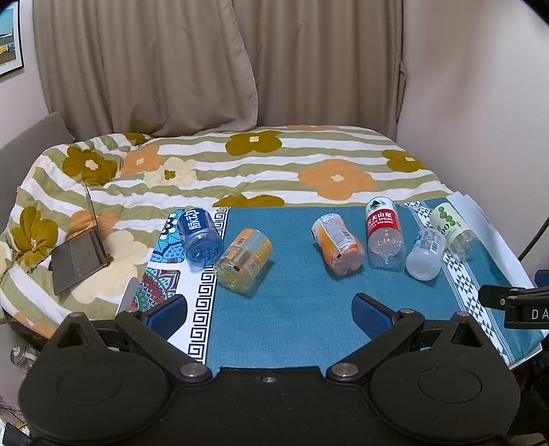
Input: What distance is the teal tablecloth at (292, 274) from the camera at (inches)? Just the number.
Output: 15.4
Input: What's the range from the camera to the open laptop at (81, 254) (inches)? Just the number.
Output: 26.7
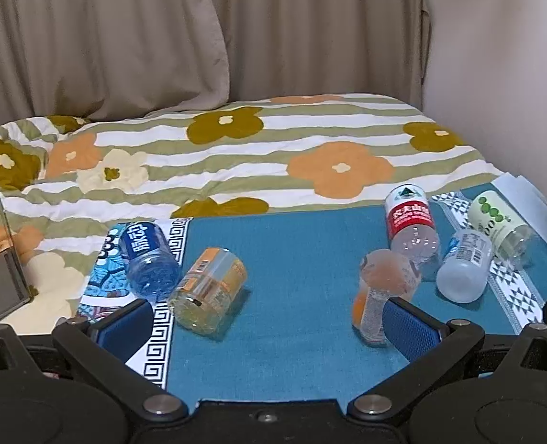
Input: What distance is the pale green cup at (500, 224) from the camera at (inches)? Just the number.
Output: 15.7
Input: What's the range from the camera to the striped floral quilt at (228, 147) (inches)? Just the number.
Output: 42.2
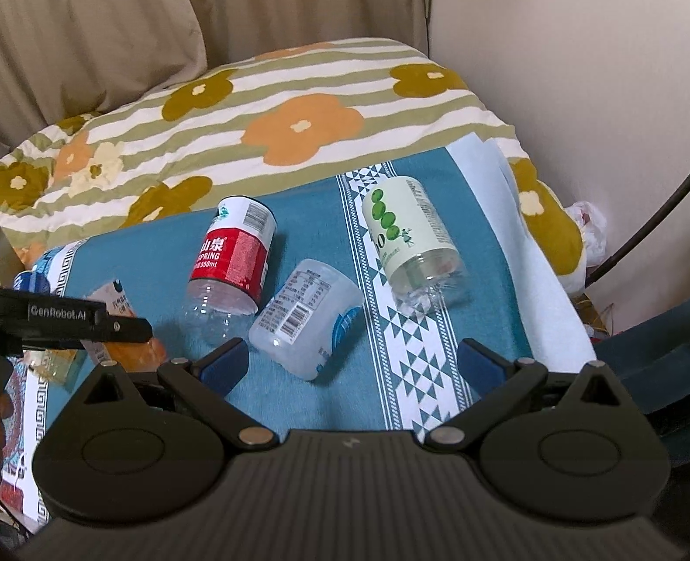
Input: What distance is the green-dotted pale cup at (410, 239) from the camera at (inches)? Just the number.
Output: 9.3
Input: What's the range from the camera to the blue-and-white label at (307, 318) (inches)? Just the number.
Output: 8.5
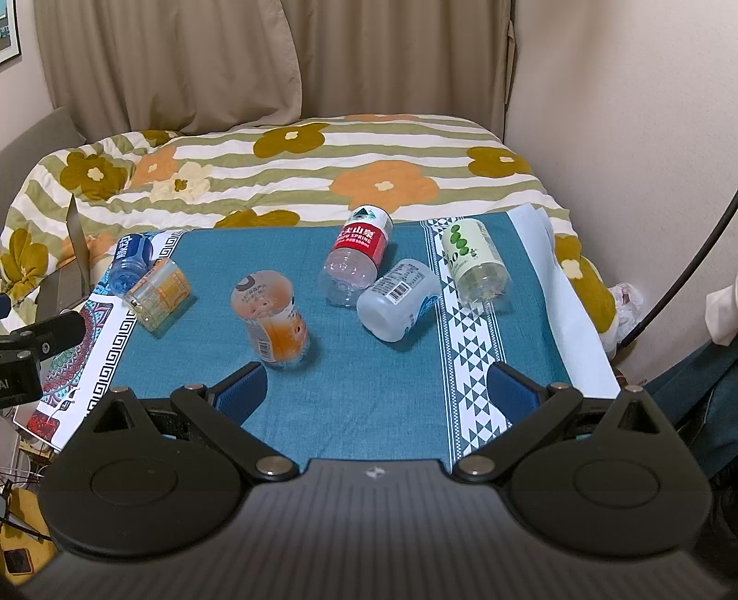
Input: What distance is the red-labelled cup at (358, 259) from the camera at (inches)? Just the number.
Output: 14.6
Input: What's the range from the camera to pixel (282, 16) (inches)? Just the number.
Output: 37.4
